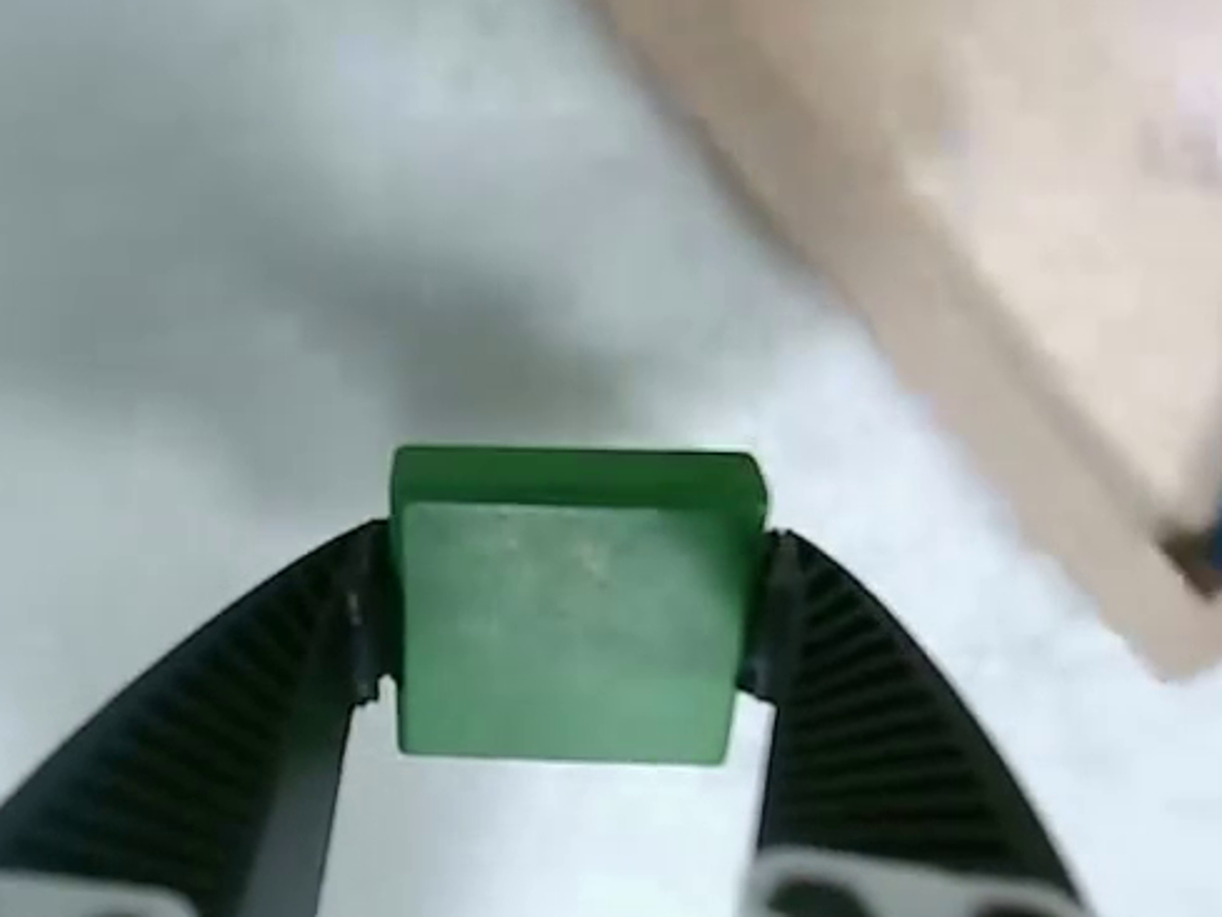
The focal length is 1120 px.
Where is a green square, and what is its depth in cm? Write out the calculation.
Pixel: (576, 600)
Endpoints: (396, 601), (764, 609)
Size in pixels = √((764 - 396)² + (609 - 601)²) = 368 px
Physical size ≈ 3.9 cm
Depth = focal length × physical size / size in pixels = 1120 × 3.9 / 368 = 11.9 cm
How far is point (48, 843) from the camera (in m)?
0.081
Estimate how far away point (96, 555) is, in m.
0.147
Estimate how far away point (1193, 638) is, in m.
0.138
